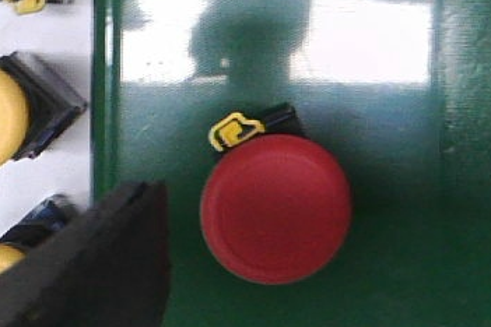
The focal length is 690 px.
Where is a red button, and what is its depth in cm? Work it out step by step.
Pixel: (274, 194)
Opposite edges: (202, 208), (350, 208)
Apparent span = 350 - 202 = 148 px
Actual span: about 4.3 cm
Distance = focal length * actual span / apparent span = 690 * 4.3 / 148 = 20.0 cm
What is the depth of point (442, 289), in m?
0.25
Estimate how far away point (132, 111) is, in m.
0.24
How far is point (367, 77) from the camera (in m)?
0.25
